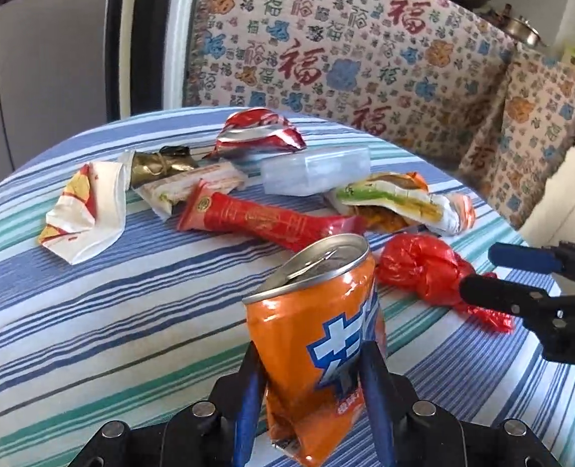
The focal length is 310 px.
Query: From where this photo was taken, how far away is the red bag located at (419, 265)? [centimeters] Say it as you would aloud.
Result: twenty centimetres
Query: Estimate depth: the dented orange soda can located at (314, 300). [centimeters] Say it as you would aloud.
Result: nine centimetres
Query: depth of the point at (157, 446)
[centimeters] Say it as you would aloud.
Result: six centimetres
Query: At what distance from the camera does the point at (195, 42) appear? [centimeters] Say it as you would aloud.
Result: sixty-nine centimetres
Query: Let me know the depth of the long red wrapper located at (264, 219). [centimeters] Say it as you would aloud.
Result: twenty centimetres
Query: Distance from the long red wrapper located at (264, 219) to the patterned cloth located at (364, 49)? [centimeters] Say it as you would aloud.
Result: seventy-seven centimetres
